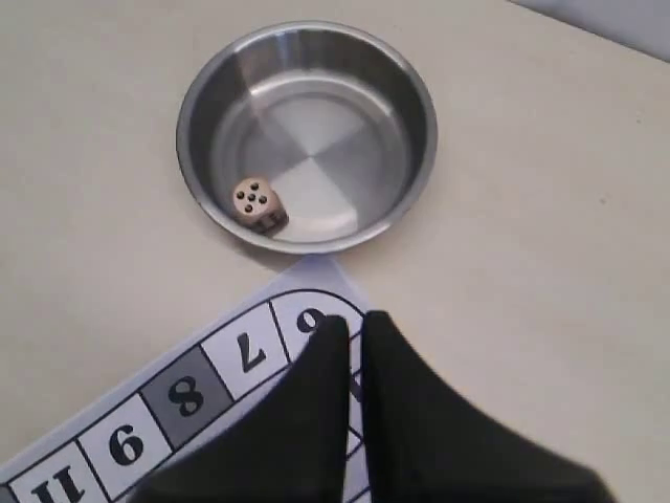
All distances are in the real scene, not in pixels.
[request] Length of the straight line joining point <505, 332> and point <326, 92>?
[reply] Between point <505, 332> and point <326, 92>, the distance is 22.6 centimeters.
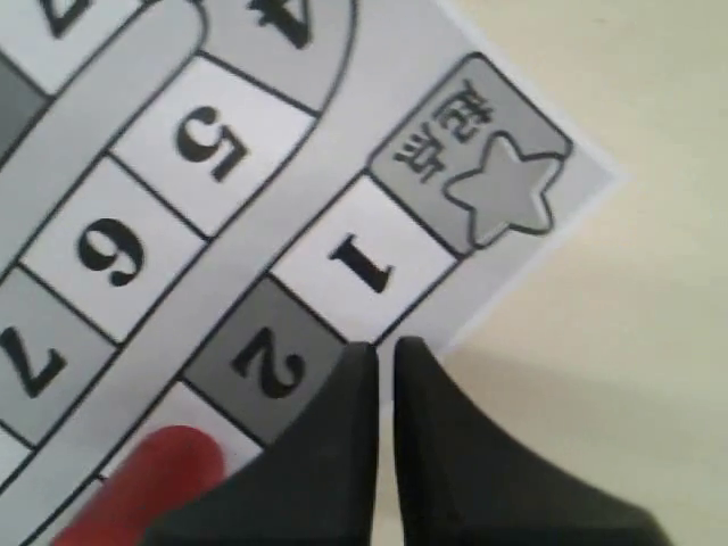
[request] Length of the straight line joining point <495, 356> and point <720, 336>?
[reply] Between point <495, 356> and point <720, 336>, the distance is 7.7 centimeters.
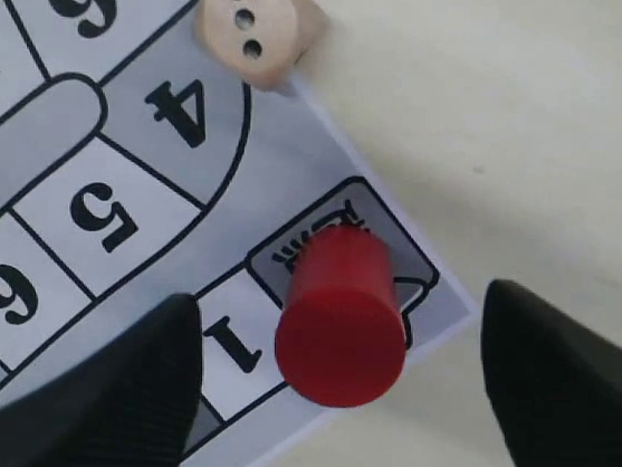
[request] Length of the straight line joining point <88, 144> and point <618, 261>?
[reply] Between point <88, 144> and point <618, 261>, the distance is 18.4 centimeters.
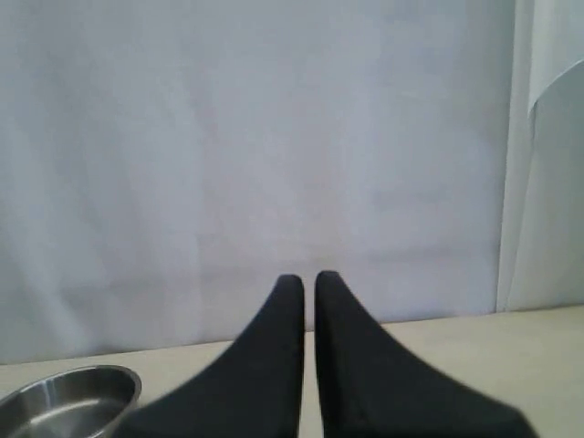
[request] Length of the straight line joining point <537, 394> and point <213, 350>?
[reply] Between point <537, 394> and point <213, 350>, the distance is 44.4 centimeters.
